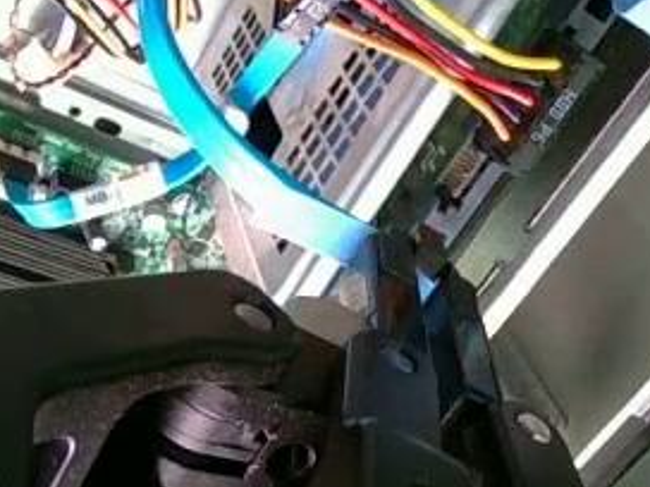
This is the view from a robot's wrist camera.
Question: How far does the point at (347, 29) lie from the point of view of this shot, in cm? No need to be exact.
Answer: roughly 16 cm

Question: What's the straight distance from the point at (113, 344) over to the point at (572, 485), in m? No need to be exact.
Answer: roughly 0.06 m

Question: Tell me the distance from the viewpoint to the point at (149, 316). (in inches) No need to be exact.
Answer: roughly 4 in

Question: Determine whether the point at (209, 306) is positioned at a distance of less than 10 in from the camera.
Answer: yep

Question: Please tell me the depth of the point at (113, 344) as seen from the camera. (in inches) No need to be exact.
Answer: roughly 4 in

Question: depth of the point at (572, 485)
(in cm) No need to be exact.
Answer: roughly 12 cm

